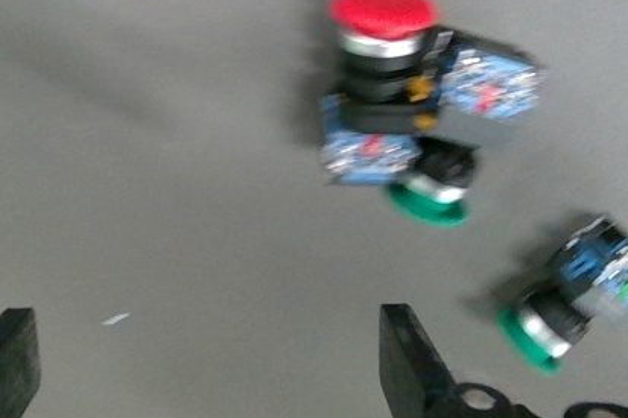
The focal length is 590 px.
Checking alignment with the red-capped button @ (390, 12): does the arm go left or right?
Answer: Right
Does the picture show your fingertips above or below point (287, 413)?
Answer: Above
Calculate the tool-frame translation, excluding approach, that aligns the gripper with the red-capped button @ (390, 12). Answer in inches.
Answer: 2.4 in right, 3.8 in up
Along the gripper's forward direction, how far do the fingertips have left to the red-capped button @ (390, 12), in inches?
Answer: 2.3 in
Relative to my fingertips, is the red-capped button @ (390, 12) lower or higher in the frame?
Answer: Higher
